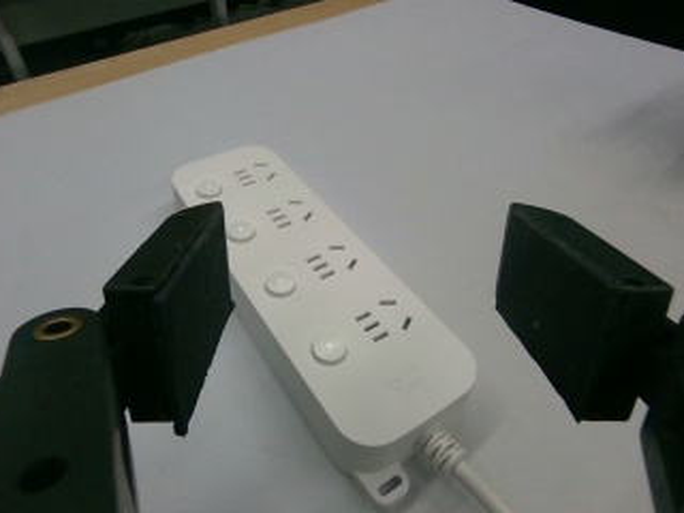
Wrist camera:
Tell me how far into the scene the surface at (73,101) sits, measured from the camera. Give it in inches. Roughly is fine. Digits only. 16
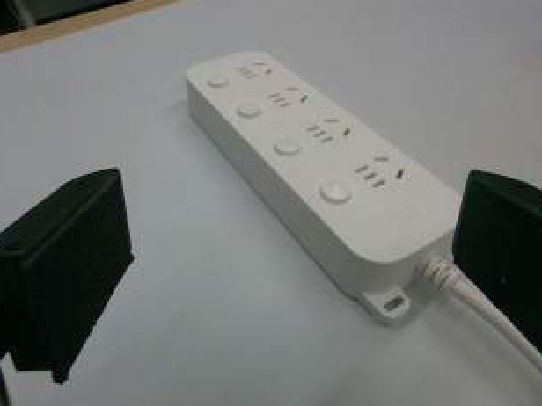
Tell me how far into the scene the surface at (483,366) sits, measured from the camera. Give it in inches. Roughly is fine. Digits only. 6
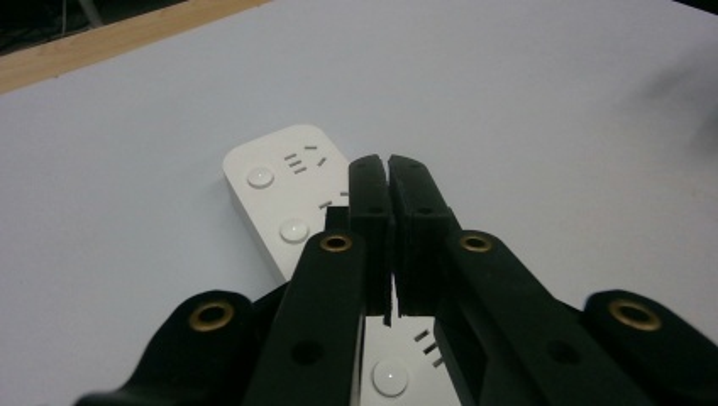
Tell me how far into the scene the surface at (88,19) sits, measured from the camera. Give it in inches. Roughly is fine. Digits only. 58
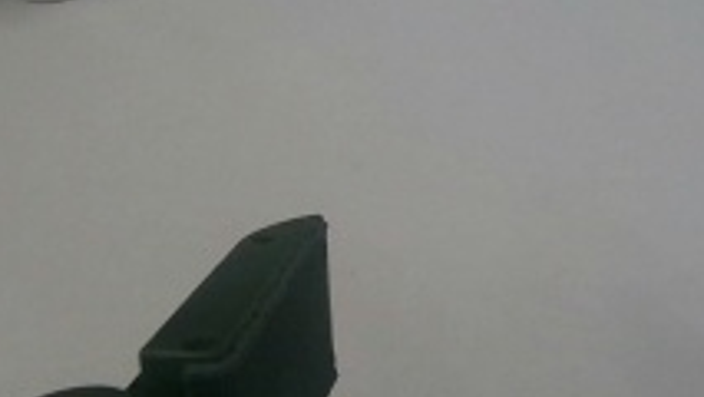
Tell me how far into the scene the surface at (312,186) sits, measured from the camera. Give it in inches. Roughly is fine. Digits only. 8
